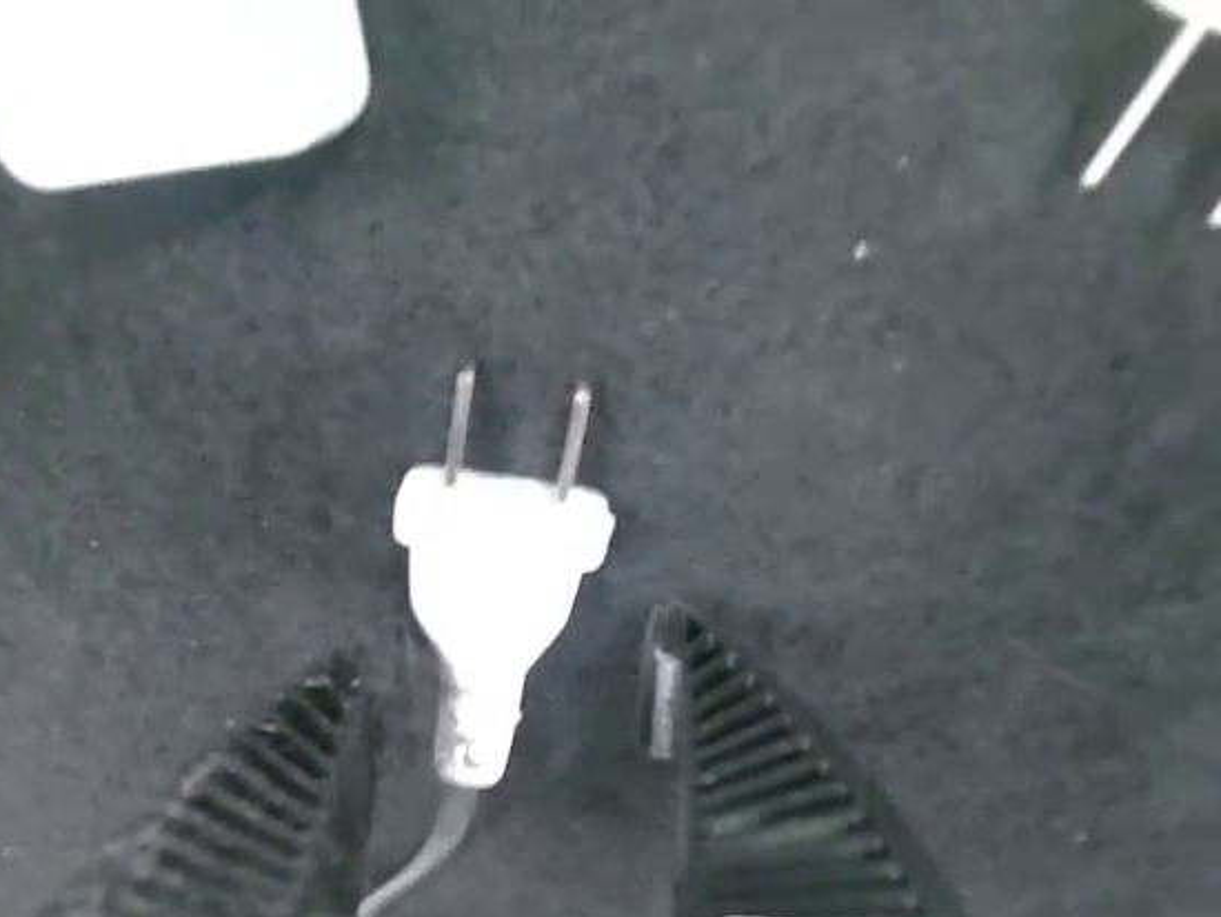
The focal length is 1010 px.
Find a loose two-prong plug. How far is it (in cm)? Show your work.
Pixel: (496, 562)
Opposite edges: (393, 528), (570, 611)
Apparent size = √((570 − 393)² + (611 − 528)²) = 195 px
Real size ≈ 2.3 cm
Distance = focal length × real size / apparent size = 1010 × 2.3 / 195 = 11.9 cm
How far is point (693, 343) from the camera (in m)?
0.109
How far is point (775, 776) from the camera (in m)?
0.098
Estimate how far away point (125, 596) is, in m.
0.136
